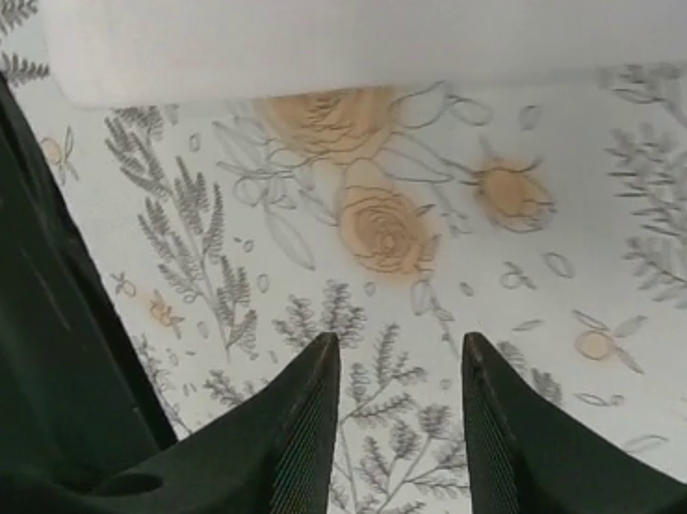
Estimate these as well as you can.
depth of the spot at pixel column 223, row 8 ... 187 millimeters.
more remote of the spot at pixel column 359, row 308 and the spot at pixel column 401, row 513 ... The spot at pixel column 401, row 513.
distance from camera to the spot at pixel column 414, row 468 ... 243 millimeters.
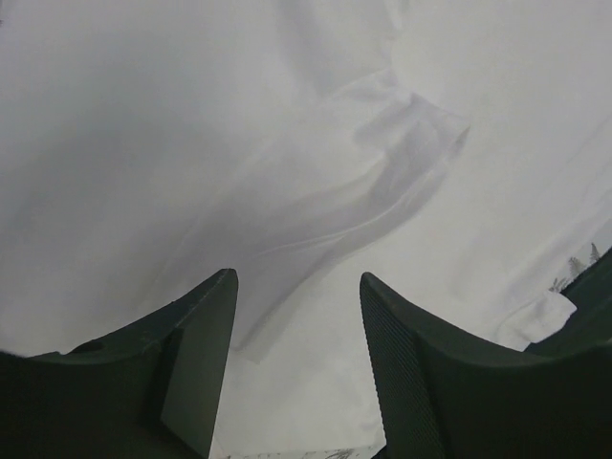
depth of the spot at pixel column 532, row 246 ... 263 millimeters.
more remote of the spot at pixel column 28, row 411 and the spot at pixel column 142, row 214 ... The spot at pixel column 142, row 214.
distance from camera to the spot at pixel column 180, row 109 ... 148 millimeters.
